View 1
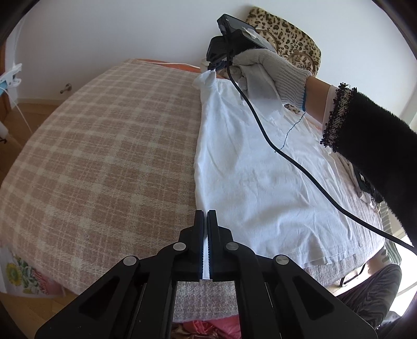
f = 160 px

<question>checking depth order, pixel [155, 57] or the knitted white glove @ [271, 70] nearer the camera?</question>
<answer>the knitted white glove @ [271, 70]</answer>
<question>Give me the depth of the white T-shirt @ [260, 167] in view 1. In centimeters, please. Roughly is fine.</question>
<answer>approx. 24 cm</answer>
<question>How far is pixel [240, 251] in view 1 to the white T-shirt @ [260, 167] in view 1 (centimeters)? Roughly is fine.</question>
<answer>approx. 18 cm</answer>
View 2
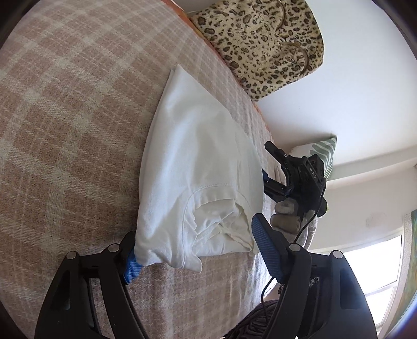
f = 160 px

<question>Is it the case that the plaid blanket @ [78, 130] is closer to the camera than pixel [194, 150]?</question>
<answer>yes</answer>
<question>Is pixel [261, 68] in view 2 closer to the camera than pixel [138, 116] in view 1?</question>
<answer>no</answer>
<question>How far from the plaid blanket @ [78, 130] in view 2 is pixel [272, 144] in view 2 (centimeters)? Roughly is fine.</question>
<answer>approx. 26 cm</answer>
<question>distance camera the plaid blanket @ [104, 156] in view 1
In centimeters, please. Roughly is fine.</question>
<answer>approx. 17 cm</answer>
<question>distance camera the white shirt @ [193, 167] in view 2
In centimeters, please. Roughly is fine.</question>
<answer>approx. 14 cm</answer>
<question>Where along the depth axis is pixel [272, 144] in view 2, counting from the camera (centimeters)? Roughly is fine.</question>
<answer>approx. 25 cm</answer>
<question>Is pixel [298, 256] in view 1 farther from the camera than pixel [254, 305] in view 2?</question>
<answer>no</answer>
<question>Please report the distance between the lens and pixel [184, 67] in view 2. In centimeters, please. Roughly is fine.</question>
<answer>approx. 19 cm</answer>
